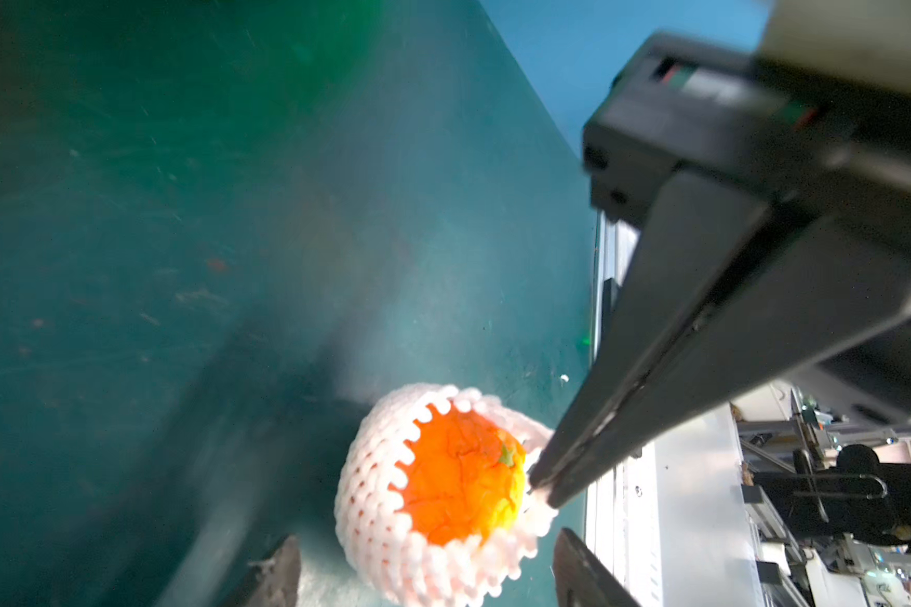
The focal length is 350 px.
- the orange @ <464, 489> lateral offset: right: 1.2 centimetres
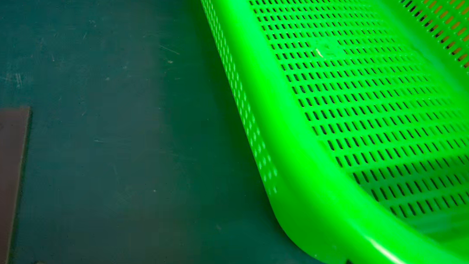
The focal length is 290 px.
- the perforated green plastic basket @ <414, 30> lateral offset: right: 22.4 centimetres
